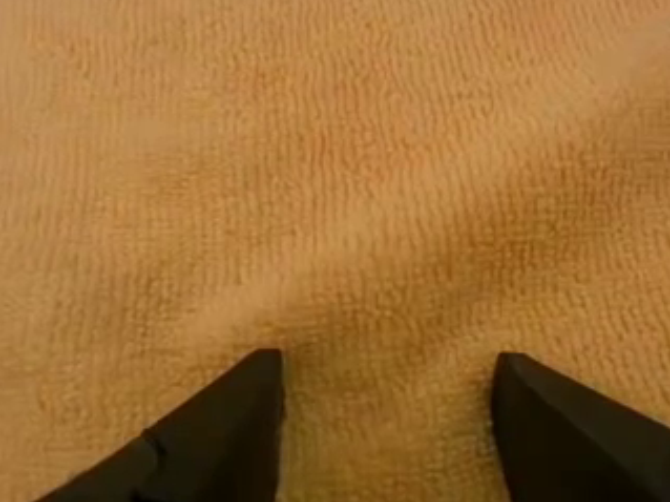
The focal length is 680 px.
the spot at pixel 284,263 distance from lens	12 centimeters
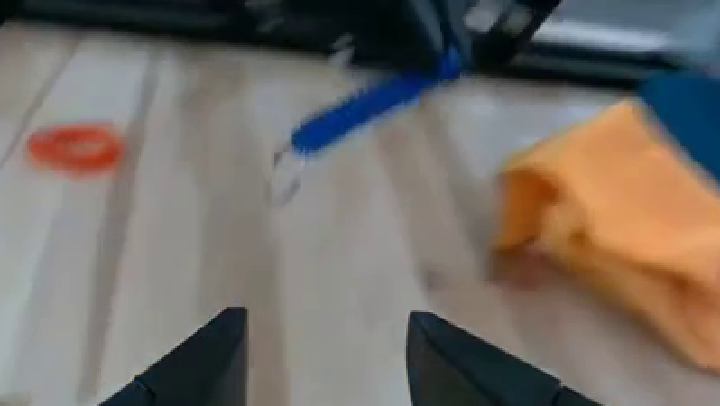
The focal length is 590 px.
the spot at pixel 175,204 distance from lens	36 centimeters
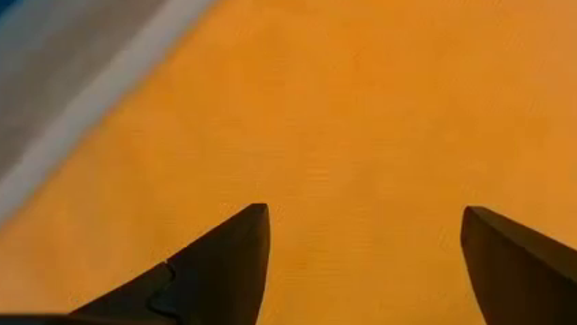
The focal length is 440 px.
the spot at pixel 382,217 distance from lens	16 centimeters
